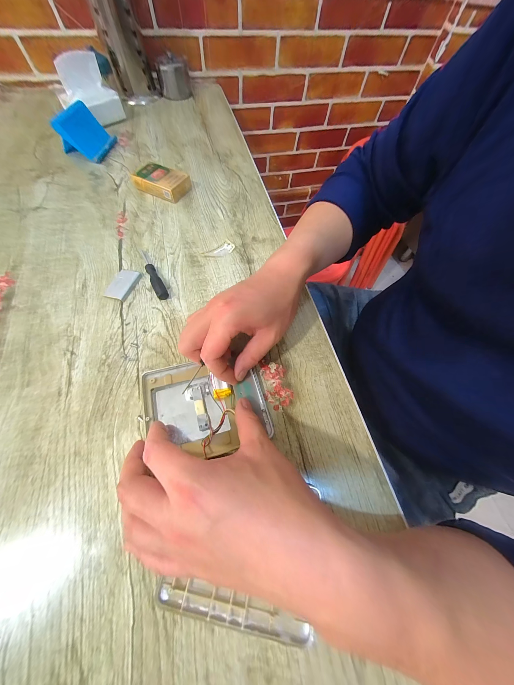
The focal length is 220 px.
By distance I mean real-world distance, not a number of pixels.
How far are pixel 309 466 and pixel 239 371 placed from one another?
120mm

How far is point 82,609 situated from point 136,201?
52.3 cm

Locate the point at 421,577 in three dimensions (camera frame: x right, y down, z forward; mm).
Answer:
(98, 141, 131)

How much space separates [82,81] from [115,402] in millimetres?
678

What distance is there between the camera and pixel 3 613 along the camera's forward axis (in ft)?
0.557

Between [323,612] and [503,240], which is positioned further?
[503,240]

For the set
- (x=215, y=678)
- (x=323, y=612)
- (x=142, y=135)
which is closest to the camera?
(x=323, y=612)

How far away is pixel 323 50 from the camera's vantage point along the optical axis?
2.207 feet

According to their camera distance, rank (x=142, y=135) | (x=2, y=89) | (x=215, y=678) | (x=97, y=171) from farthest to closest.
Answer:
1. (x=2, y=89)
2. (x=142, y=135)
3. (x=97, y=171)
4. (x=215, y=678)

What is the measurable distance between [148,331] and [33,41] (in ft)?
2.713

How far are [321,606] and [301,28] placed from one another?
113.0 cm

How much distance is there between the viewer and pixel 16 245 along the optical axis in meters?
0.330

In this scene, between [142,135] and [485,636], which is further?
[142,135]

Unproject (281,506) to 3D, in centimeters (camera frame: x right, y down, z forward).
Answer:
(1.5, 10.2, 13.5)

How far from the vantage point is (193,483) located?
0.464 feet

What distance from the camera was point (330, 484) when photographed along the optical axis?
0.218 m

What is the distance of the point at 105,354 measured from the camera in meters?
0.266

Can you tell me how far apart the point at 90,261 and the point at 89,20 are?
67.0 centimetres

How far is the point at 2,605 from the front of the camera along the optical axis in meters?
0.171

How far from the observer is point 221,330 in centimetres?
19.8

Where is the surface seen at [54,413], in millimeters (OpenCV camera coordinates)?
(-217, 76, 235)

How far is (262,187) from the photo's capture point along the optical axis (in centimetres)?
42.1

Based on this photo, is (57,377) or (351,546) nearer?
(351,546)
